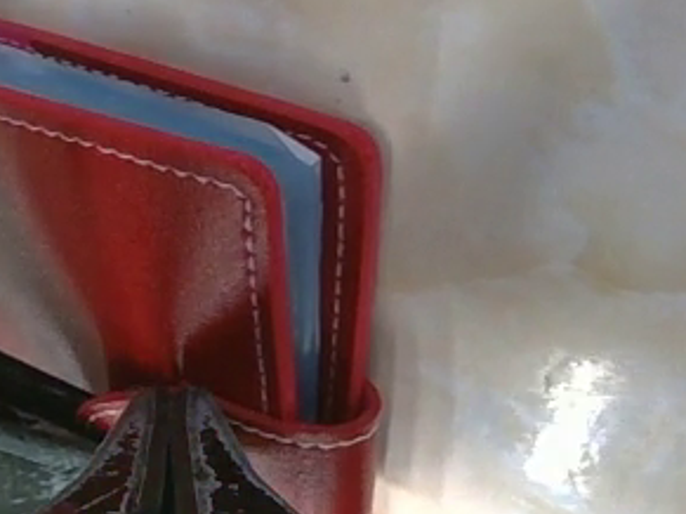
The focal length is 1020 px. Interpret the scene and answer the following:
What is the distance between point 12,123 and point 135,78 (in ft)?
0.06

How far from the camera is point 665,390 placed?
0.407 feet

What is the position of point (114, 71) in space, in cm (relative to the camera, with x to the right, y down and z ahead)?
(-3.2, -2.6, 13.9)

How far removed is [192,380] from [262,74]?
4.4 cm

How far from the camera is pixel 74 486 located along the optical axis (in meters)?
0.10

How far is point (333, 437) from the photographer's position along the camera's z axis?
0.14 meters

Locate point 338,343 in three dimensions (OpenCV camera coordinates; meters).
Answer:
(-0.001, 0.012, 0.139)

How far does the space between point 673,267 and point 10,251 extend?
0.302 ft

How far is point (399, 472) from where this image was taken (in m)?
0.16

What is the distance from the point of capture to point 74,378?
15.9 centimetres

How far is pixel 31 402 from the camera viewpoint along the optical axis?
14.4cm

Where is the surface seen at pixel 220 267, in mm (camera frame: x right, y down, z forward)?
(-16, 1, 129)

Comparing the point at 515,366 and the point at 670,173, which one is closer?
the point at 670,173

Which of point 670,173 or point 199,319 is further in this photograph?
point 199,319

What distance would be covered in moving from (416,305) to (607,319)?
0.03 metres

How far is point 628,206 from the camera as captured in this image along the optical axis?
0.12 m

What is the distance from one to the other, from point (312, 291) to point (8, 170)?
0.05 m

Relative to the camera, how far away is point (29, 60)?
0.475 feet

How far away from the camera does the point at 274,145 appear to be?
0.410 ft
